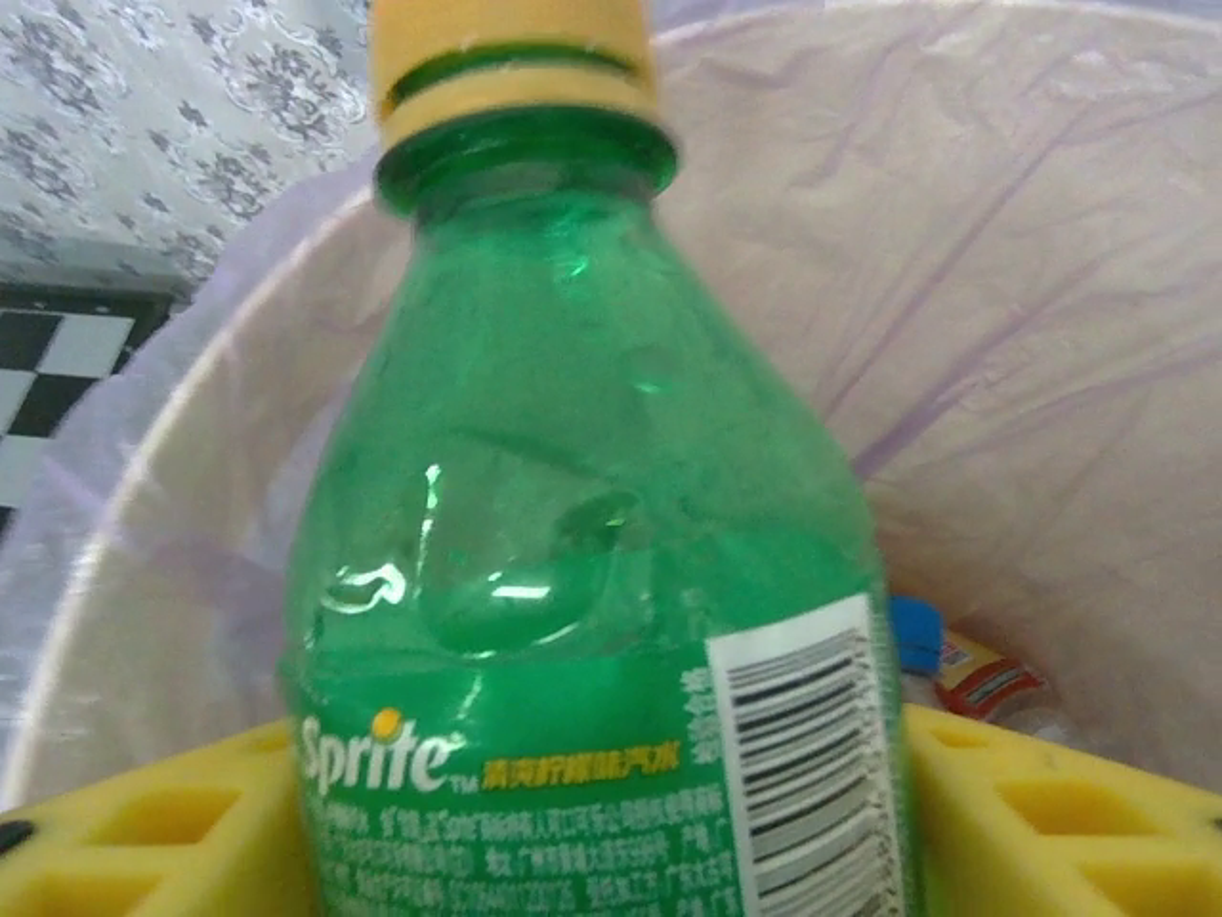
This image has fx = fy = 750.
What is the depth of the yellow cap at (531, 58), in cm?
7.9
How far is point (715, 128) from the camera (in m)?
0.141
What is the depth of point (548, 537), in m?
0.062
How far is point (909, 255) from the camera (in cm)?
17.6
